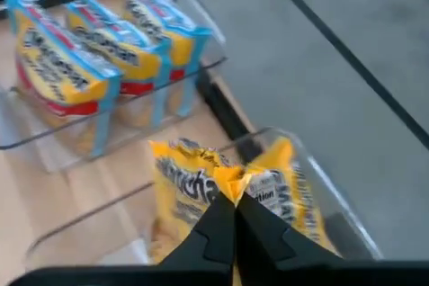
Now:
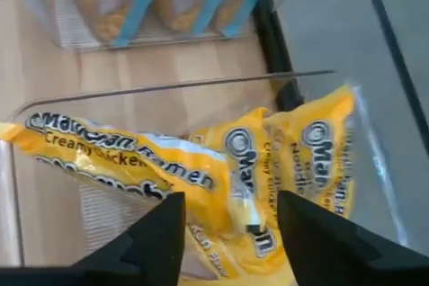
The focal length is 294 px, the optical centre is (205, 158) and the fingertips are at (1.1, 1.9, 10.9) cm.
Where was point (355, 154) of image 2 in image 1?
[310, 186]
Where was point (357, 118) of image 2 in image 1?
[299, 158]
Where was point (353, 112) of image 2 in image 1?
[294, 155]
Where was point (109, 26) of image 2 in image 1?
[84, 143]
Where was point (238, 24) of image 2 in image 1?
[188, 103]
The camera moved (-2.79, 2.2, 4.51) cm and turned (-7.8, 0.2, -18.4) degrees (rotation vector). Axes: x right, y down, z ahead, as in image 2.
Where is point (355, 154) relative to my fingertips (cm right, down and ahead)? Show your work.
In image 1: (310, 186)
Lens distortion: small
Without the rotation = (310, 186) rotated by (7.8, -0.2, 18.4) degrees = (300, 178)
Disparity in x = 300 - 355 = -55 px
Pixels from centre = 300 - 205 = 95 px
Depth = (focal length * move right - pixels from centre * move ahead) / disparity = (294 * (-2.79) - 95 * 4.51) / (-55) = (-820.26 - 428.45) / (-55) = -1248.71 / (-55) = 22.7 cm
Right of the camera = (x - centre x) * depth / focal length = (355 - 205) * 22.7 / 294 = 11.6 cm
Down from the camera = (y - centre y) * depth / focal length = (154 - 158) * 22.7 / 294 = -0.3 cm
From the fingertips = (right, down, depth) - fingertips = (11.6, -0.3, 22.7) - (1.1, 1.9, 10.9) = (10.5, -2.2, 11.8) cm
Between the fingers? no
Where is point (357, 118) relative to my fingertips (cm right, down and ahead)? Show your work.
In image 1: (299, 158)
Lens distortion: small
Without the rotation = (299, 158) rotated by (7.8, -0.2, 18.4) degrees = (300, 148)
Disparity in x = 300 - 357 = -57 px
Pixels from centre = 300 - 205 = 95 px
Depth = (focal length * move right - pixels from centre * move ahead) / disparity = (294 * (-2.79) - 95 * 4.51) / (-57) = (-820.26 - 428.45) / (-57) = -1248.71 / (-57) = 21.9 cm
Right of the camera = (x - centre x) * depth / focal length = (357 - 205) * 21.9 / 294 = 11.3 cm
Down from the camera = (y - centre y) * depth / focal length = (118 - 158) * 21.9 / 294 = -3.0 cm
From the fingertips = (right, down, depth) - fingertips = (11.3, -3.0, 21.9) - (1.1, 1.9, 10.9) = (10.2, -4.9, 11.0) cm
Between the fingers? no
